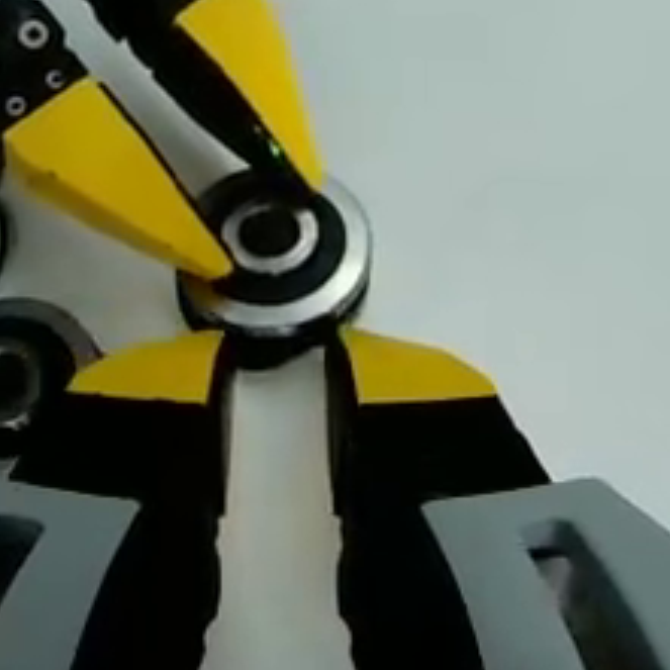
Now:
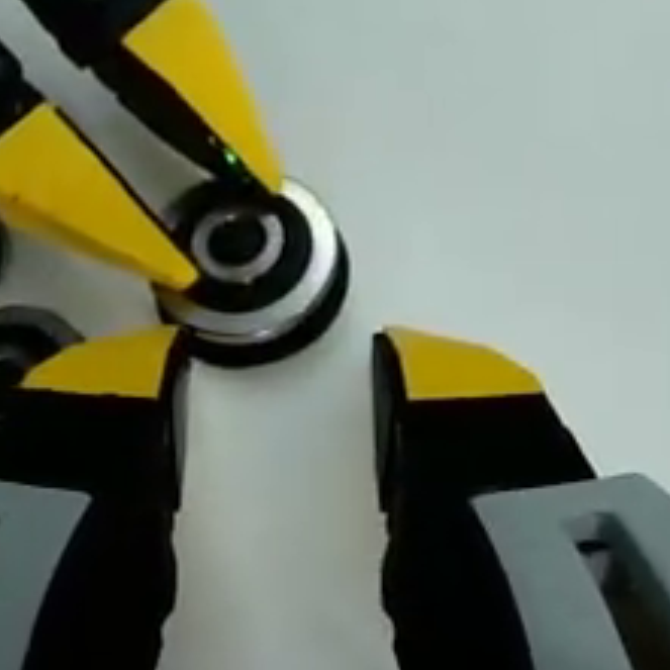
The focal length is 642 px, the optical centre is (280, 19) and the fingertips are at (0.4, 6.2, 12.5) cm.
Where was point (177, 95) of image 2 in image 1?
[227, 80]
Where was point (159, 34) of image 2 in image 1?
[213, 15]
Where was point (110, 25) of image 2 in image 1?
[162, 0]
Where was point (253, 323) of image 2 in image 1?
[281, 317]
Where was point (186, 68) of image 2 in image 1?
[238, 53]
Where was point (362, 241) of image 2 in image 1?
[392, 243]
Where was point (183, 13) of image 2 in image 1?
out of view
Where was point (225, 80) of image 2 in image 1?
[277, 69]
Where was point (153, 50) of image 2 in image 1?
[206, 30]
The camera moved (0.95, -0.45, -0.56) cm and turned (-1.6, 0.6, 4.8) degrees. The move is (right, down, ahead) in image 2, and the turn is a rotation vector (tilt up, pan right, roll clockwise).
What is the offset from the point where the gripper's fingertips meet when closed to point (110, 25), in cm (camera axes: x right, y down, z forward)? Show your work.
Same point in image 1: (162, 0)
Lens distortion: small
With the camera's turn undone = (162, 0) rotated by (1.6, -0.6, -4.8) degrees = (153, -8)
Parallax in x = 153 - 110 = 43 px
Pixels from centre = 153 - 280 = -127 px
Depth = (focal length * move right - pixels from centre * move ahead) / parallax = (642 * 0.95 - (-127) * (-0.56)) / 43 = (609.9 - 71.12) / 43 = 538.78 / 43 = 12.5 cm
Right of the camera = (x - centre x) * depth / focal length = (110 - 280) * 12.5 / 642 = -3.3 cm
Down from the camera = (y - centre y) * depth / focal length = (25 - 19) * 12.5 / 642 = 0.1 cm
From the fingertips = (right, down, depth) - fingertips = (-3.3, 0.1, 12.5) - (0.4, 6.2, 12.5) = (-3.7, -6.1, 0.0) cm
Would closing now pinch that exact spot? no
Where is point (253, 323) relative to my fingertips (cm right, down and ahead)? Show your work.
Same point in image 1: (281, 317)
Lens distortion: too large to triangulate
Depth ~ 11.9 cm
Right of the camera ~ -0.5 cm
Down from the camera ~ 6.1 cm
From the fingertips = (right, down, depth) - fingertips = (-0.5, 6.1, 11.9) - (0.4, 6.2, 12.5) = (-0.9, -0.1, -0.6) cm
Would closing now pinch that exact spot? yes
